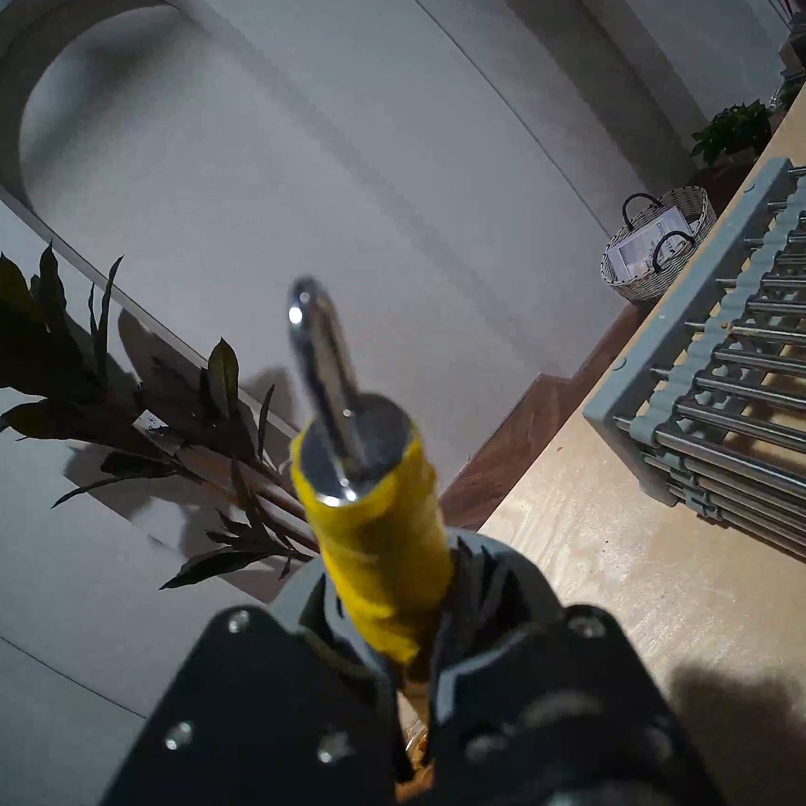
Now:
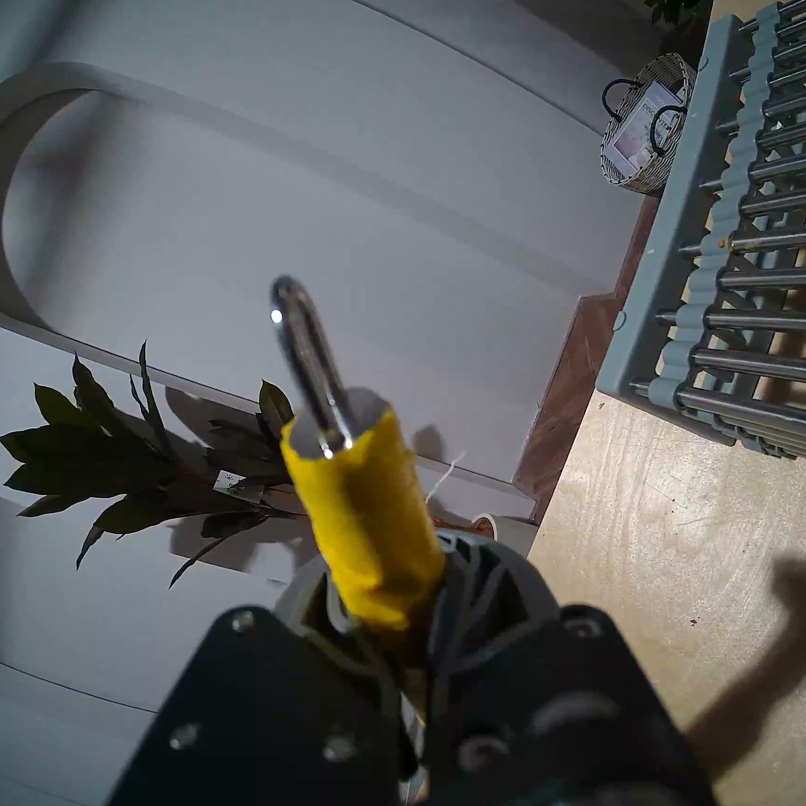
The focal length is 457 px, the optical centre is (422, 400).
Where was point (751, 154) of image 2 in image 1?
[767, 266]
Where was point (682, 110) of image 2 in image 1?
[690, 239]
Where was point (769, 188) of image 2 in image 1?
[774, 294]
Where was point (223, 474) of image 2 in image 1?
[147, 414]
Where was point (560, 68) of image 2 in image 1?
[595, 165]
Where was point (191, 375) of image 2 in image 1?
[150, 310]
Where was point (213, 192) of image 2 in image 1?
[241, 145]
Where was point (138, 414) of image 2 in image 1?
[86, 325]
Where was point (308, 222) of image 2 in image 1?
[319, 209]
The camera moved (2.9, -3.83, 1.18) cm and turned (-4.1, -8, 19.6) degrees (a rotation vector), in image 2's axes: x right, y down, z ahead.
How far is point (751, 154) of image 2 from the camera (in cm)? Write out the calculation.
Same point in image 1: (767, 266)
Lens distortion: too large to triangulate
Estimated depth ~ 16.8 cm
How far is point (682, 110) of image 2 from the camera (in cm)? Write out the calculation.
Same point in image 1: (690, 239)
Lens distortion: too large to triangulate
Estimated depth ~ 97.6 cm
